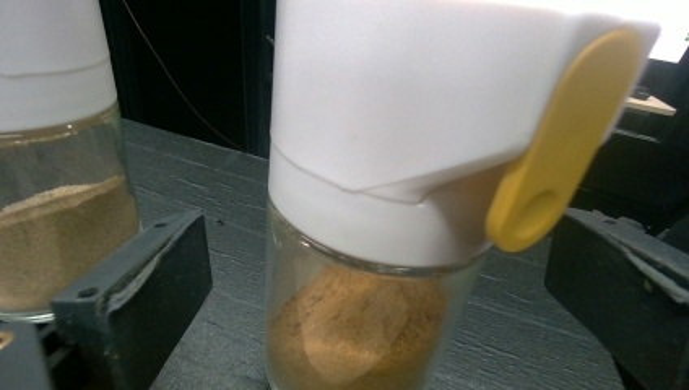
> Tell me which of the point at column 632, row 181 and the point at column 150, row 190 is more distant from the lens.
point at column 632, row 181
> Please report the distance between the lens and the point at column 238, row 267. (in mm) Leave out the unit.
283
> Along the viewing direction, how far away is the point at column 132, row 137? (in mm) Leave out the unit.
426
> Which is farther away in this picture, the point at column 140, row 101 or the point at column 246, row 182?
point at column 140, row 101
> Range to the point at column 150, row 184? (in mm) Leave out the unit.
354
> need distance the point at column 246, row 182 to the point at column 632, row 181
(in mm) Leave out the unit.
911
